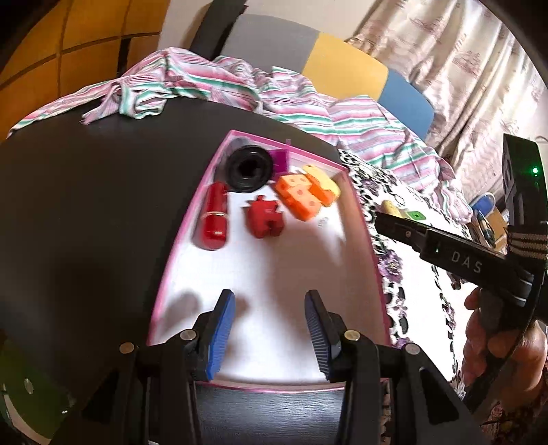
| depth offset the spot at pixel x=438, y=294 relative to the spot at pixel x=365, y=347 (mm) | 204 |
| the pink-rimmed white tray at x=178, y=246 depth (from camera) (mm) | 145 |
| farther item, the spot at pixel x=416, y=210 vs the spot at pixel x=91, y=283 | spot at pixel x=416, y=210 |
| the spot at pixel x=118, y=239 z distance from camera (mm) | 160 |
